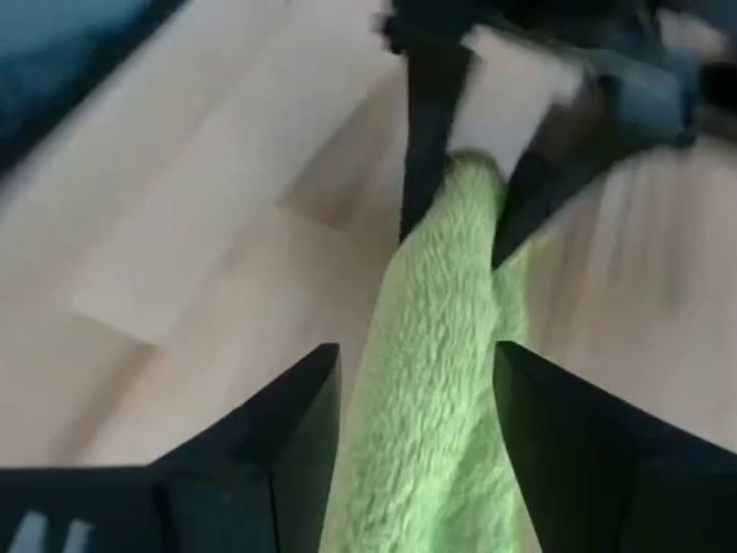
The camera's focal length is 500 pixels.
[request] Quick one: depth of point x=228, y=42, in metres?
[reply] Approximately 0.245 m.
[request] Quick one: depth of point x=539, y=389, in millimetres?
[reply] Depth: 82 mm.
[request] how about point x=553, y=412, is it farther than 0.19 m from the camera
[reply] No
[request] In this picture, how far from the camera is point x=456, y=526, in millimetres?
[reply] Somewhere near 145 mm.
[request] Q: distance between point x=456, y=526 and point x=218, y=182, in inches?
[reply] Around 6.1 in, point to point.
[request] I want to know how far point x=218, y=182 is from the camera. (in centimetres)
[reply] Around 20.6 cm.
